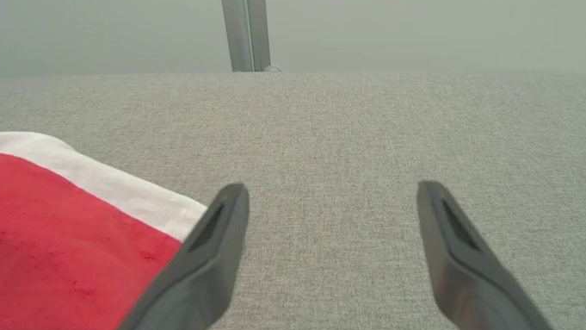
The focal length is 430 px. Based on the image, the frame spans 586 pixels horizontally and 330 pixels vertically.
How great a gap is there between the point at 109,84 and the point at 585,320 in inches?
16.48

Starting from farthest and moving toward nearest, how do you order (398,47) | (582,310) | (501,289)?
(398,47)
(582,310)
(501,289)

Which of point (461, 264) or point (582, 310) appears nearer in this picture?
point (461, 264)

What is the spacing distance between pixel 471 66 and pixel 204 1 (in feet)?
1.344

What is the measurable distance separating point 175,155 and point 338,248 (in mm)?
141

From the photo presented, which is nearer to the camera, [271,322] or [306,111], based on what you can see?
[271,322]

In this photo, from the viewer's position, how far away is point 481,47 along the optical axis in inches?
24.45

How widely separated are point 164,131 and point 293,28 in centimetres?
34.1

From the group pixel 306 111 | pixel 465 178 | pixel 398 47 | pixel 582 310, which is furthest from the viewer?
pixel 398 47

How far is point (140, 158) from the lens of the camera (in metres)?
0.302

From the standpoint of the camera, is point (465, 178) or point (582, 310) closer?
point (582, 310)

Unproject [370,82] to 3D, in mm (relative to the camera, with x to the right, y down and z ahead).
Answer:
(75, -80, 408)

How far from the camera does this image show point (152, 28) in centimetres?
62.4

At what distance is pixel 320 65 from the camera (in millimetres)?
634

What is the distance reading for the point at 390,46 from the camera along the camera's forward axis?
2.038ft

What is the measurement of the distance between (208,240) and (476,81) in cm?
38.2

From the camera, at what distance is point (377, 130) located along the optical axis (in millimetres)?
328

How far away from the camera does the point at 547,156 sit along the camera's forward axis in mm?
296

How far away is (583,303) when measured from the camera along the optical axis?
0.200 meters

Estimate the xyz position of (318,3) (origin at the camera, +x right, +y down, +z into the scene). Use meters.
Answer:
(0.036, -0.227, 0.594)

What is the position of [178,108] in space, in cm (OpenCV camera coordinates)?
(-9.7, -4.8, 36.5)

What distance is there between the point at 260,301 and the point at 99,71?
579 mm

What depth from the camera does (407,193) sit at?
0.265 meters
